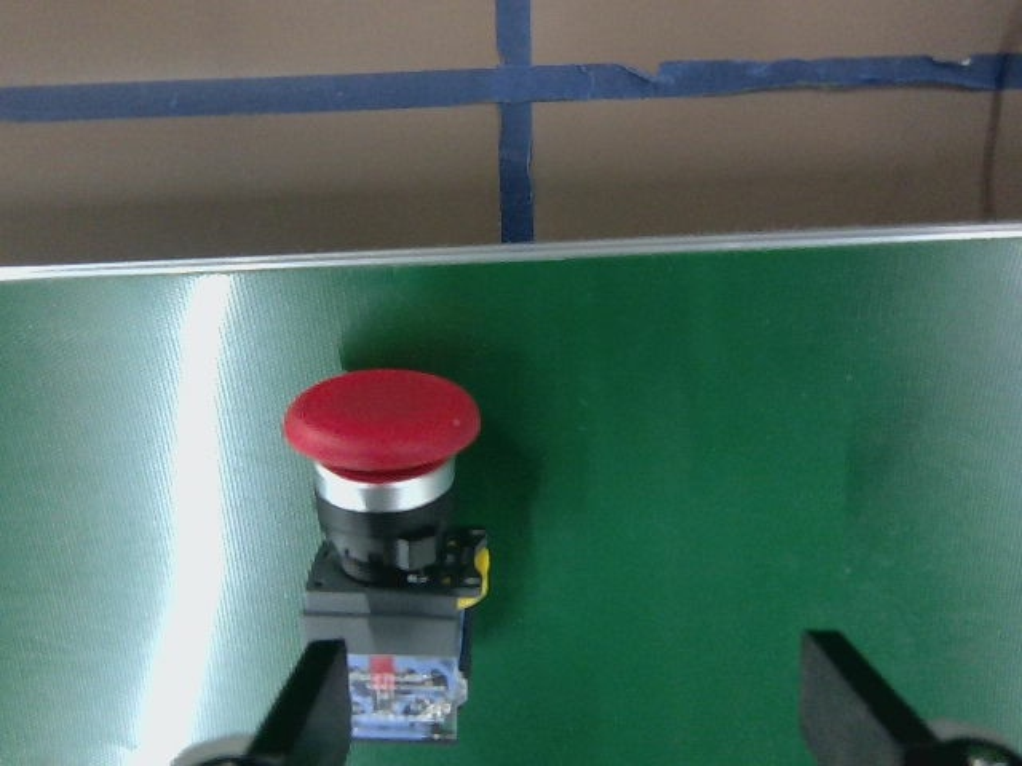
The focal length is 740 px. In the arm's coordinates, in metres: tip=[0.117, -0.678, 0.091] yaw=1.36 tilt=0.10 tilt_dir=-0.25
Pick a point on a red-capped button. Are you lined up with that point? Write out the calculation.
Red-capped button: pixel (371, 423)
Spot straight below the gripper: (562, 596)
Offset right in the image ~ -0.039 m
Offset up in the image ~ 0.052 m
Image right, in the arm's axes = (cos(yaw), sin(yaw)) = (cos(1.36), sin(1.36)) = (0.209, 0.978)
Image up, in the arm's axes = (-sin(yaw), cos(yaw)) = (-0.978, 0.209)
Move = offset right * image right + offset up * image up = -0.039 * (0.209, 0.978) + 0.052 * (-0.978, 0.209) = (-0.059, -0.027) m
Target = tip + move = (0.117, -0.678) + (-0.059, -0.027) = (0.058, -0.705) m
Distance to move = sqrt((-0.059)**2 + (-0.027)**2) = 0.065 m
Lined up (within 0.02 m)? 0.065 >= 0.02, so no
